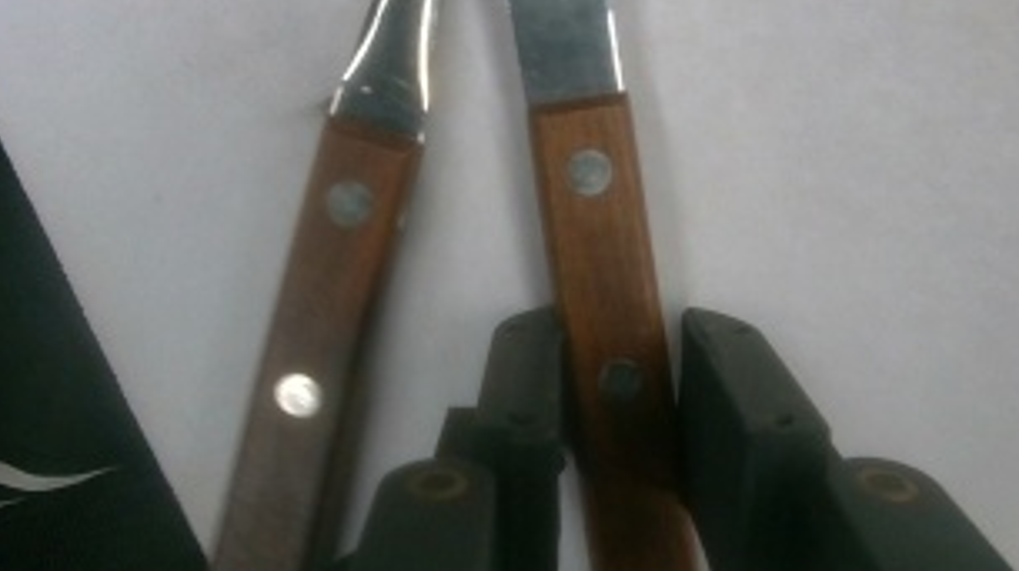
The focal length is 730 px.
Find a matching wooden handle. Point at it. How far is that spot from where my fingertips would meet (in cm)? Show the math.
Where the fingertips would meet: at (613, 373), depth ≈ 11.2 cm
Matching wooden handle: at (315, 352), depth ≈ 10.5 cm
Ahead = object depth − fingertip depth = 10.5 − 11.2 = -0.7 cm
Right of the fingertips ≈ -4.4 cm
Down from the fingertips ≈ -0.4 cm
Distance = √(ahead² + right² + down²) = √((-0.7)² + (-4.4)² + (-0.4)²) = 4.5 cm
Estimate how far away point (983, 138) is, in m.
0.108
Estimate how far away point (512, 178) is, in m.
0.106
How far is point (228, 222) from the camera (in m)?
0.105
